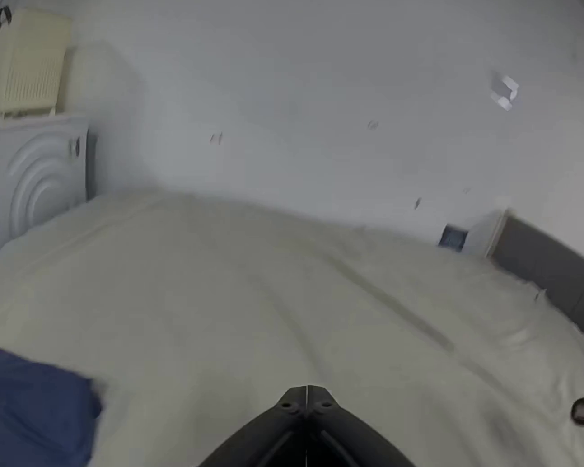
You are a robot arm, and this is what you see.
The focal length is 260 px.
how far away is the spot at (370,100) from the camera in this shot 101.2cm
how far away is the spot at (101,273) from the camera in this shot 42.5cm
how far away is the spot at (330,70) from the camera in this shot 96.2cm
